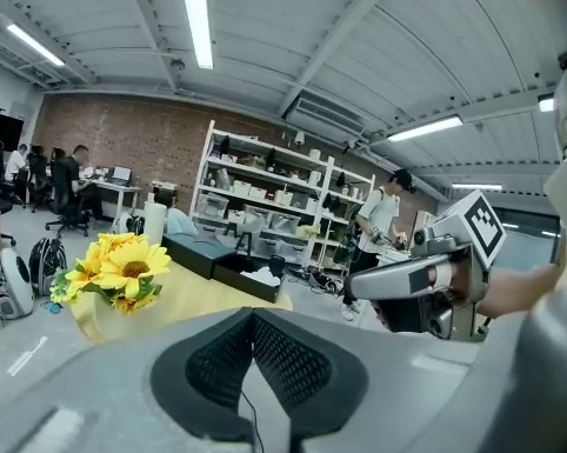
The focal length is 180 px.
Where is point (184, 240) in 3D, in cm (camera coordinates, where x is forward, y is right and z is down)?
(53.5, -33.1, 5.0)

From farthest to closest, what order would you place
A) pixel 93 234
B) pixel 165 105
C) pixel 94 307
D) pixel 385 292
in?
pixel 165 105
pixel 93 234
pixel 94 307
pixel 385 292

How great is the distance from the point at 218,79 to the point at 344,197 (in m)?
3.026

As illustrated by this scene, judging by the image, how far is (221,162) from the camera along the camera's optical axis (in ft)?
7.935

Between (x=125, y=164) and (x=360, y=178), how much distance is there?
14.451 ft

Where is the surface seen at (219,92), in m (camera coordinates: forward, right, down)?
(2.743, -1.125, -2.582)

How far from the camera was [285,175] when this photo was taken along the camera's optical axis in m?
2.896

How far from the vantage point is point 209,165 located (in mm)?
2601

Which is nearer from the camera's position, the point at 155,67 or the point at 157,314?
the point at 157,314

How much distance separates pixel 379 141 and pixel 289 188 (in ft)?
6.510

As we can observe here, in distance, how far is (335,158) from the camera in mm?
3599

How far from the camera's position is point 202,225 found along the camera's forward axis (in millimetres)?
2413

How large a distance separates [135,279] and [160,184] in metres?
2.926

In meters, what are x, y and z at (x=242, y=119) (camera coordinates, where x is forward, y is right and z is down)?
(2.975, -0.704, -2.029)

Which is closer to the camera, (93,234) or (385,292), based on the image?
(385,292)

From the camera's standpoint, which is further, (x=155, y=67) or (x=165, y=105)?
(x=165, y=105)

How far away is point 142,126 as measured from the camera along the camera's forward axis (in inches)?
94.30

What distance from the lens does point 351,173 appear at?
122.40 inches

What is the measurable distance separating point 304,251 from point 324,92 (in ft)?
8.457

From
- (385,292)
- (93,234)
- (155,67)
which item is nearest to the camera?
(385,292)

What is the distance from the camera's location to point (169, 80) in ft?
7.005

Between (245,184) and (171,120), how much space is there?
1955 mm

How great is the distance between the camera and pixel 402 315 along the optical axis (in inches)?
6.16
